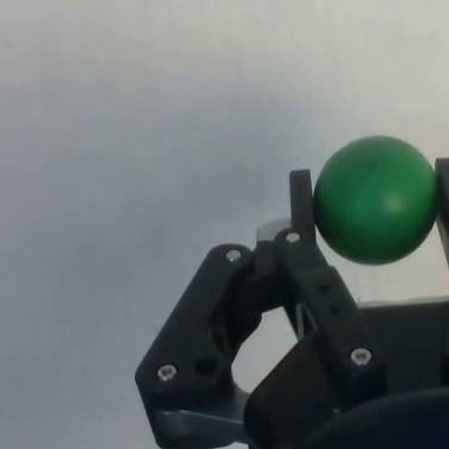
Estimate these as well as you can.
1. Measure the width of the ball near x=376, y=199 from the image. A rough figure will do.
0.03 metres
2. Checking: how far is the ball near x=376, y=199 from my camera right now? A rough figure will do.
0.20 metres
